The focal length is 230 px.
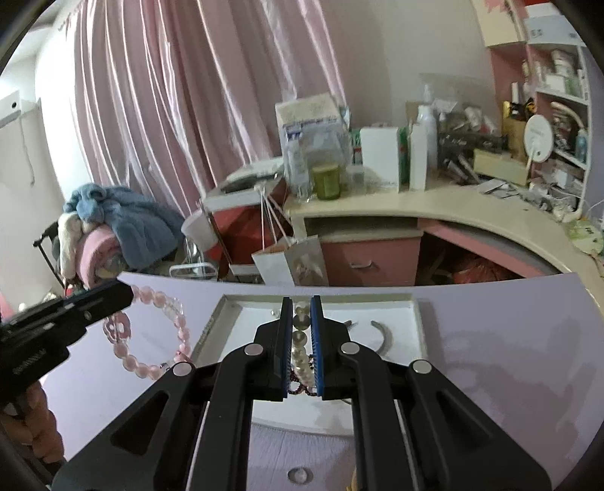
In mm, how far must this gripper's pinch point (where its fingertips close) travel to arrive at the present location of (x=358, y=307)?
209

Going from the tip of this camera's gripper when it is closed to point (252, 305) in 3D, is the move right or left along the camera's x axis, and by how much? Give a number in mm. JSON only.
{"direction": "left", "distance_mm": 79}

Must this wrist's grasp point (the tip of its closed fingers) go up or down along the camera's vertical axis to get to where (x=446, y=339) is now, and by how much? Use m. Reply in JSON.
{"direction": "down", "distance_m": 0.085}

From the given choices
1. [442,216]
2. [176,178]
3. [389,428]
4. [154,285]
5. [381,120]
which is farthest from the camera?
[176,178]

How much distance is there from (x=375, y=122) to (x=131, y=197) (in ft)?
3.993

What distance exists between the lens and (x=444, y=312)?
27.6 centimetres

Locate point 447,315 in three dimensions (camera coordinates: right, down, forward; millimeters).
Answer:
(204, 99, 269)

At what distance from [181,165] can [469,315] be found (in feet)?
3.849

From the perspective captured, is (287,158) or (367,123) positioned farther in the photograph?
(367,123)

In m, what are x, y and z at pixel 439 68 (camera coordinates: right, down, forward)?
(0.555, -0.710, 0.608)

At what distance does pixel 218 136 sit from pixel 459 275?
1.165m

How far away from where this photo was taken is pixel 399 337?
26.4 cm

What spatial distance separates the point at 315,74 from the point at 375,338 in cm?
92.0

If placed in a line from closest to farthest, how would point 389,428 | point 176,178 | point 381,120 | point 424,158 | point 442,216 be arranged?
point 389,428 → point 442,216 → point 424,158 → point 381,120 → point 176,178

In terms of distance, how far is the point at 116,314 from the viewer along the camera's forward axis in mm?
119

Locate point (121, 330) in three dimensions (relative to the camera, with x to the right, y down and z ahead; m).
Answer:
(-0.121, 0.057, 0.114)

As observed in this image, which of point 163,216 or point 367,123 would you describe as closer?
point 367,123

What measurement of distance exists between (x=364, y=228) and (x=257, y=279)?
38.6 cm

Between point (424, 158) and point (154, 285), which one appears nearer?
point (154, 285)

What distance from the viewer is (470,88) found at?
58.8cm

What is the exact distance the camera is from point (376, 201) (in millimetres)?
612

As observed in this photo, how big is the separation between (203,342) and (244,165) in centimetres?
85.7

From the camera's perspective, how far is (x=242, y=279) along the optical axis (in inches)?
31.17

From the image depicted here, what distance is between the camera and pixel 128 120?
859 millimetres

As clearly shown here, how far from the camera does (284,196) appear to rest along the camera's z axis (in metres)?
0.702

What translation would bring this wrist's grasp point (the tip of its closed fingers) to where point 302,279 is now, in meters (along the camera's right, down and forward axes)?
(0.001, 0.064, 0.556)

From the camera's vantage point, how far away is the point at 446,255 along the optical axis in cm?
82.4
